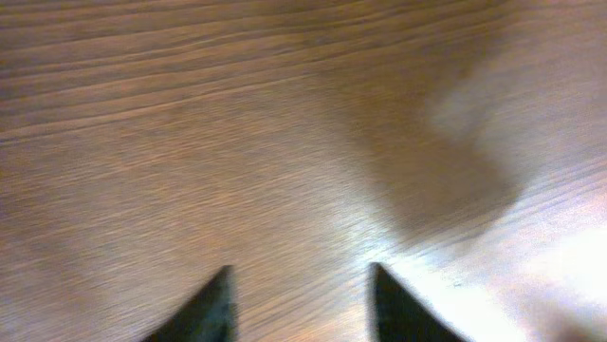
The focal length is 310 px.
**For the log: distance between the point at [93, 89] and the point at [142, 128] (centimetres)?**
2.5cm or so.

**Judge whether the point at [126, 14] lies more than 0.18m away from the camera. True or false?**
False

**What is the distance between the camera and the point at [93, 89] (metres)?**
Its depth is about 0.135m.

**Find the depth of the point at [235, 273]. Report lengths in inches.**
Its depth is about 7.5in.

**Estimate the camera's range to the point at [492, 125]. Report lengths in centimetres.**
Roughly 22.7cm from the viewpoint.

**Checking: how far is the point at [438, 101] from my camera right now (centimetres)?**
Maybe 20.2cm.

